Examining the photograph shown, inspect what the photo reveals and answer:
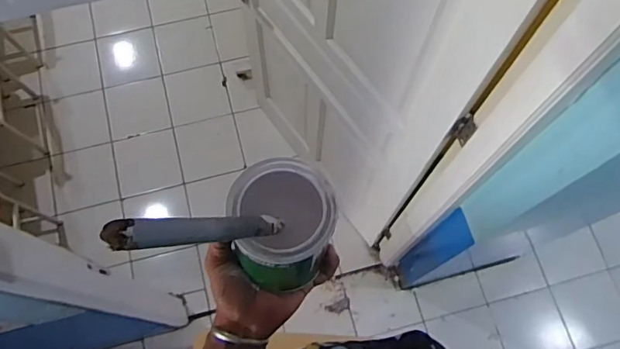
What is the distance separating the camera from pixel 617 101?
0.715 meters

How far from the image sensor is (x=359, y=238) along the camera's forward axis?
2616 millimetres

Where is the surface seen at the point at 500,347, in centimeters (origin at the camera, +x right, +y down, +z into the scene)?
(93.1, 84.4, 248.8)

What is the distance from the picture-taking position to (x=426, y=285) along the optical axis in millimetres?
2550

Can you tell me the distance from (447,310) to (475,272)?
23.7 centimetres

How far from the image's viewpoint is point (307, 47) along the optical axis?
1664 millimetres

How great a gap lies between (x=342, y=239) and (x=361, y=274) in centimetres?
20.6

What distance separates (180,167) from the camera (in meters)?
2.870

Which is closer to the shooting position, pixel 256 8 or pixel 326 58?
pixel 326 58

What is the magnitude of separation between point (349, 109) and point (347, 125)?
0.129 metres

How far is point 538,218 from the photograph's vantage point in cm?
245.1

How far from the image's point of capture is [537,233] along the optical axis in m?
2.499

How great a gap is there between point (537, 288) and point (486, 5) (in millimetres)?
2155

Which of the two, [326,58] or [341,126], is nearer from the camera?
[326,58]

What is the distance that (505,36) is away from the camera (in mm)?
817

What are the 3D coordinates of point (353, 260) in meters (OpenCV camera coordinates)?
(0.223, 0.444, 2.637)

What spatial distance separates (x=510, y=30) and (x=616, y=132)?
0.219m

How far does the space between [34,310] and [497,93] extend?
1.165 metres

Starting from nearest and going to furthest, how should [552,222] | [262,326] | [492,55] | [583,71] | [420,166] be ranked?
[262,326], [583,71], [492,55], [420,166], [552,222]

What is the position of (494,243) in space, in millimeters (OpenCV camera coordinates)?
(903, 339, 2485)

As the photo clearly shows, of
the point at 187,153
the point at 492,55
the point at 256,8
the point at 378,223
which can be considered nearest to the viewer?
the point at 492,55

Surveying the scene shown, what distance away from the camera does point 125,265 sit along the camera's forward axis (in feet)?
8.686
